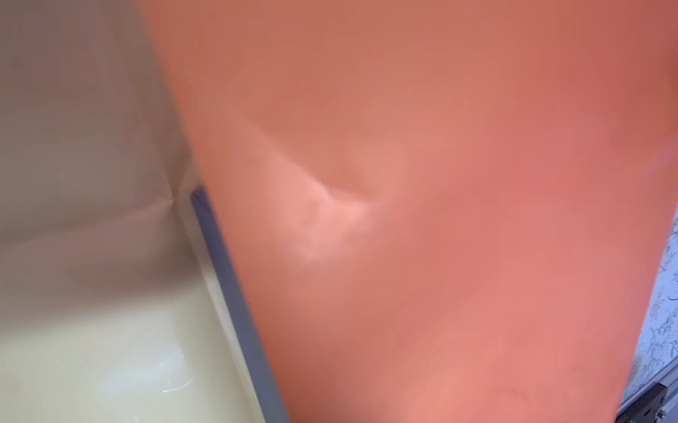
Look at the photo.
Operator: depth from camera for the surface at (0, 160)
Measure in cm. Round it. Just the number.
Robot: 10
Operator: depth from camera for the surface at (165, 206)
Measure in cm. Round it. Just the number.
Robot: 11
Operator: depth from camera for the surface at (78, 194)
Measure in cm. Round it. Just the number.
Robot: 10
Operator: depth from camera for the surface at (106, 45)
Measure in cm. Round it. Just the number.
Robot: 10
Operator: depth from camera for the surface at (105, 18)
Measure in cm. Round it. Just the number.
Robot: 10
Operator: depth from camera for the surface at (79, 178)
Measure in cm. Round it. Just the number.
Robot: 10
